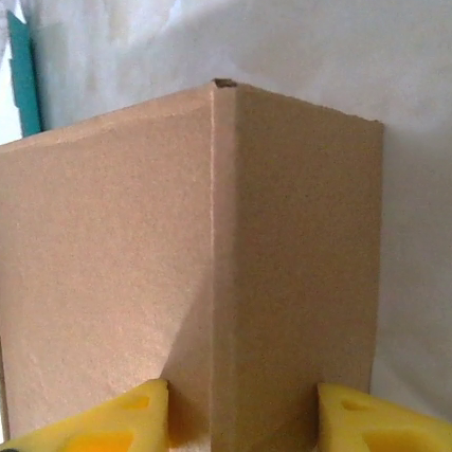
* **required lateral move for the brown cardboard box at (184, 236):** left
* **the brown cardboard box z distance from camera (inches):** 3.0
